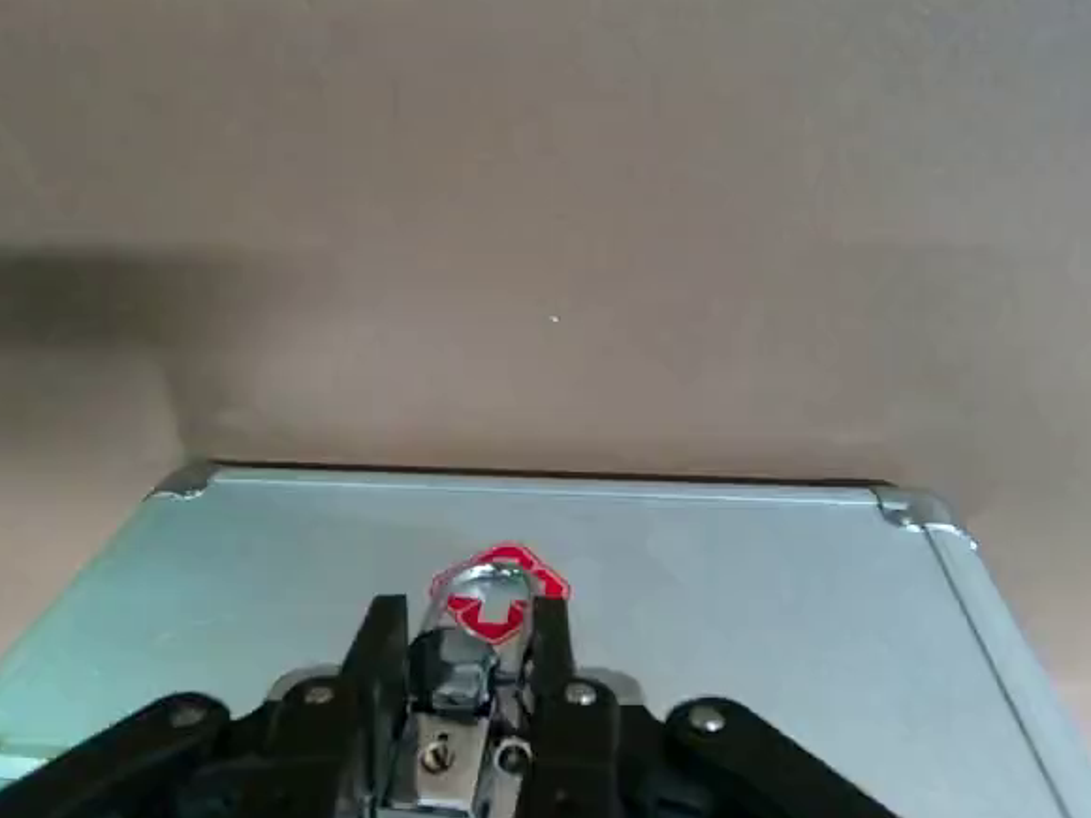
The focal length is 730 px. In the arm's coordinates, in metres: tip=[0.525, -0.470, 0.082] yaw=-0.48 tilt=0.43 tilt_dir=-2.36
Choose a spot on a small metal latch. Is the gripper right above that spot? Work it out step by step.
Small metal latch: at (465, 653)
Going straight down, the gripper lands at: (480, 606)
Gap right in the image ≈ 0.002 m
Gap up in the image ≈ 0.009 m, after correcting for the viewing angle (in raw pixels, the point is below the landing spot)
Image right, in the arm's axes = (cos(yaw), sin(yaw)) = (cos(-0.48), sin(-0.48)) = (0.887, -0.462)
Image up, in the arm's axes = (-sin(yaw), cos(yaw)) = (0.462, 0.887)
Move = gap right × image right + gap up × image up = 0.002 × (0.887, -0.462) + 0.009 × (0.462, 0.887) = (0.006, 0.007) m
Target = tip + move = (0.525, -0.470) + (0.006, 0.007) = (0.531, -0.463) m
Distance to move = √(0.006² + 0.007²) = 0.009 m
Lined up (within 0.02 m)? 0.009 < 0.02, so yes
